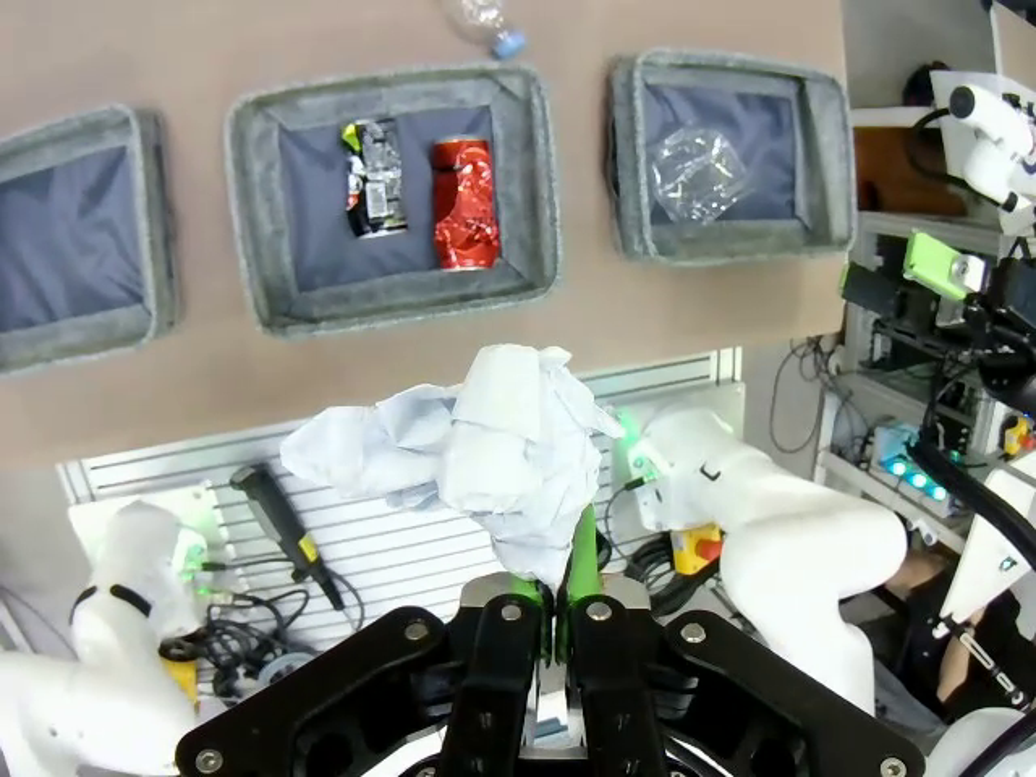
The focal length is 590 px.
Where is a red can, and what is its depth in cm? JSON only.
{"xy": [462, 161], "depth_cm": 50.2}
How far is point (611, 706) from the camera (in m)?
0.084
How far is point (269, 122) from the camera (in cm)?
47.0
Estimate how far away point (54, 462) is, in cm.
51.9
